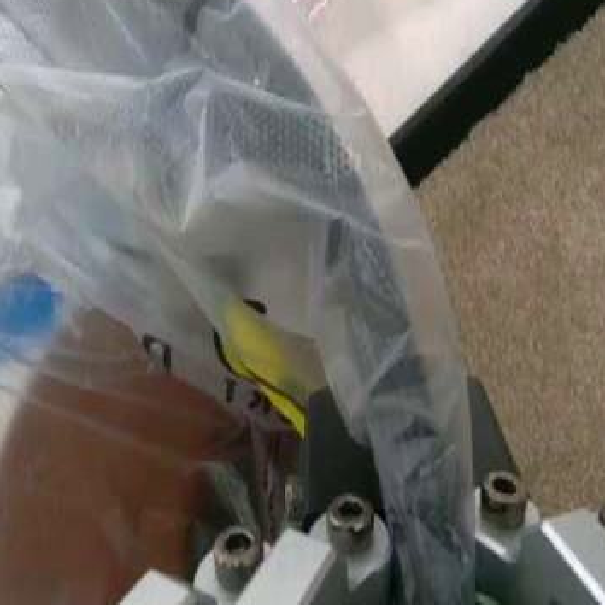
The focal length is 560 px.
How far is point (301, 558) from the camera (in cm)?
7.8
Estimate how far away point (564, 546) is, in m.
0.077
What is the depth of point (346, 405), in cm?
10.7
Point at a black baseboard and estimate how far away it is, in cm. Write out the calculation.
Position in the image: (455, 94)
Opposite edges: (500, 30), (536, 67)
Size in pixels = √((536 − 500)² + (67 − 30)²) = 52 px
True size ≈ 4.5 cm
Distance = focal length × true size / size in pixels = 560 × 4.5 / 52 = 48.5 cm
